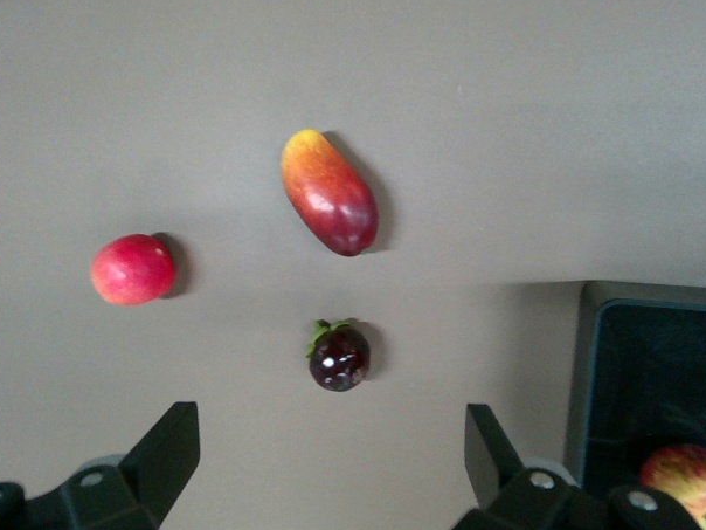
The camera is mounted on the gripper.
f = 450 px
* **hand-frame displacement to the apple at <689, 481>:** 10.1 inches to the right, 4.7 inches down and 6.4 inches forward.
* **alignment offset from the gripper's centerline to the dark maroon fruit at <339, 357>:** 0.3 inches to the left and 2.0 inches down.
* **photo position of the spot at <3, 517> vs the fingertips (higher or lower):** Lower.
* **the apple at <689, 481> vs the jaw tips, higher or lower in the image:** Lower.
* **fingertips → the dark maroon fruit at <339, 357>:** 9.8 inches.
